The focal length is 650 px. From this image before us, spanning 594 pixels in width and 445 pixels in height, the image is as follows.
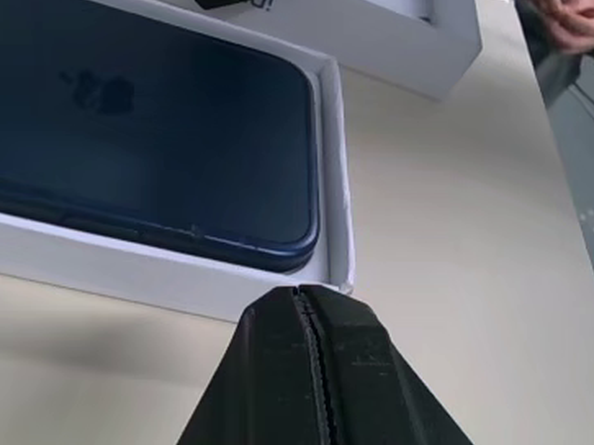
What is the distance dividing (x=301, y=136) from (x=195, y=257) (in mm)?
53

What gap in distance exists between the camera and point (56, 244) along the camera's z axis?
12.1cm

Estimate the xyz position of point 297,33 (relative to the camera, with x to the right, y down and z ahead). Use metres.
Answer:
(0.000, -0.064, 0.224)

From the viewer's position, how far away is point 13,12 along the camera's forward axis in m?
0.153

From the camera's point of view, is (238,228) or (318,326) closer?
(318,326)

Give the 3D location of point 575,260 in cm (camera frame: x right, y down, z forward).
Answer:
(8.9, 1.3, 21.5)

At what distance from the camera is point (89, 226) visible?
127 millimetres

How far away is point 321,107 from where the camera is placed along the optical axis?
182mm

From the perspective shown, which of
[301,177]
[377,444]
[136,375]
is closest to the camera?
[377,444]

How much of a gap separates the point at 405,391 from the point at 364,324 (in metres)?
0.012

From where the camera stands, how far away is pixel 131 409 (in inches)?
4.83

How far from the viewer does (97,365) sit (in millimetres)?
125

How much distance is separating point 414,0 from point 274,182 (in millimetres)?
157

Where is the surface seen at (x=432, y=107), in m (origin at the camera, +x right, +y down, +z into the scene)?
(0.048, -0.041, 0.239)

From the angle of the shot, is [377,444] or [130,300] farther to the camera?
[130,300]

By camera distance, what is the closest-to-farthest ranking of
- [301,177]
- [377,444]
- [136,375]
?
1. [377,444]
2. [136,375]
3. [301,177]

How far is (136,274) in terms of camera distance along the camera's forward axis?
129 mm

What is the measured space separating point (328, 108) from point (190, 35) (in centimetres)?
4.2

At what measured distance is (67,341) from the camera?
12.6 centimetres

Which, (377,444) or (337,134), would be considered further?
(337,134)

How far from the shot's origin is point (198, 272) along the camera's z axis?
0.130 m

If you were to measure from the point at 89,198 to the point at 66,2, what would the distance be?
0.213ft

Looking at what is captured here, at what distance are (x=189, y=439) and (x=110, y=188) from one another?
77 mm
